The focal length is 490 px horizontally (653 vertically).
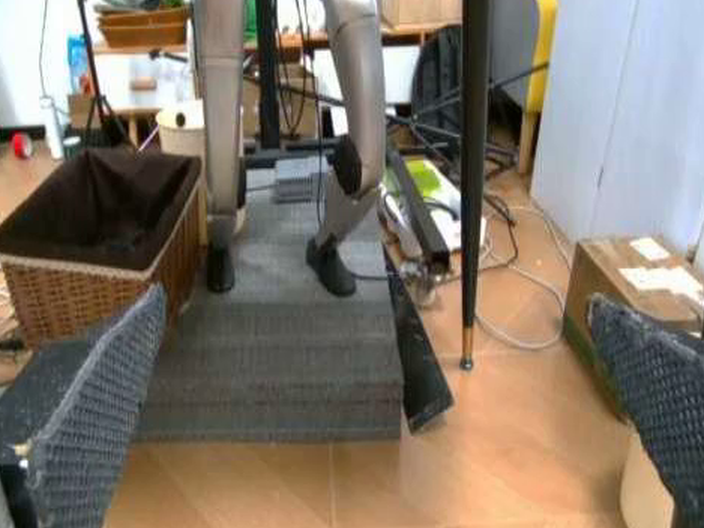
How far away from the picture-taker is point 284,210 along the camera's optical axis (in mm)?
1676

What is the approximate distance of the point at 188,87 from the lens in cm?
230.9

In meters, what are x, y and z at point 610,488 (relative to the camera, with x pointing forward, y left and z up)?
(1.000, -0.521, -0.342)

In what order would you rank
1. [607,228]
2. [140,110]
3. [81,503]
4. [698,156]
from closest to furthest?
[81,503] < [698,156] < [607,228] < [140,110]

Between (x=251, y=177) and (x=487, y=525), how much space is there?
132.5cm

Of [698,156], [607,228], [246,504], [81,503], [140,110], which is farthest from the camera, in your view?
[140,110]

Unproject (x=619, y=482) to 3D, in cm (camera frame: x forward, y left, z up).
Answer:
(101.3, -54.6, -33.6)

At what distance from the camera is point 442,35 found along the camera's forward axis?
2404 mm

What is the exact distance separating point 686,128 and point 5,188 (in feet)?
8.640

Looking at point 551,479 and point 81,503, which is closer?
point 81,503

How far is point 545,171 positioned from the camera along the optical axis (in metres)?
1.961

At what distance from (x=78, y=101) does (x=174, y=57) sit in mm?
610

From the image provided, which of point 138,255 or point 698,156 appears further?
point 698,156

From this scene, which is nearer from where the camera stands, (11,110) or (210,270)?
(210,270)

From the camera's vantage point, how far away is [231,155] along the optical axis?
3.408ft

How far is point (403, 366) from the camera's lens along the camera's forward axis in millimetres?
1169

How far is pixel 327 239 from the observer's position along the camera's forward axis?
1291 millimetres

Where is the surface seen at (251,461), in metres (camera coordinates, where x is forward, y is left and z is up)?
(1.037, 0.220, -0.322)

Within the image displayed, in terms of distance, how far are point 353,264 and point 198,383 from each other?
1.744ft

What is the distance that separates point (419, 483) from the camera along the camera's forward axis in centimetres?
100.4

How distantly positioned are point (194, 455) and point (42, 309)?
405 millimetres

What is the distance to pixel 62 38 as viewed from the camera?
2.543 m

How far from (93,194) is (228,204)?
0.533m
